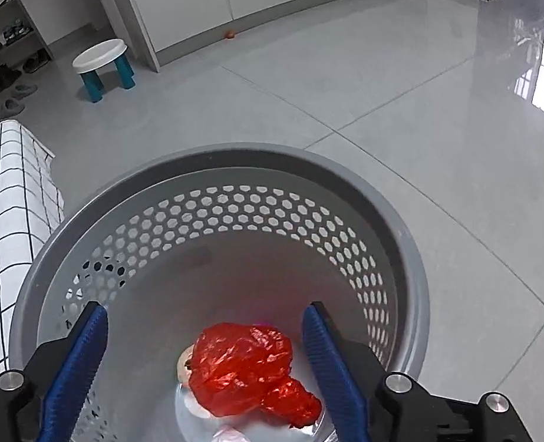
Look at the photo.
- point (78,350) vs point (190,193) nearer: Point (78,350).
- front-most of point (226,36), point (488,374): Point (488,374).
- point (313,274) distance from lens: 31.9 cm.
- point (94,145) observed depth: 118.8 cm.
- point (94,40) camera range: 216.7 cm.
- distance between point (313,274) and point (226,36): 158.3 cm.
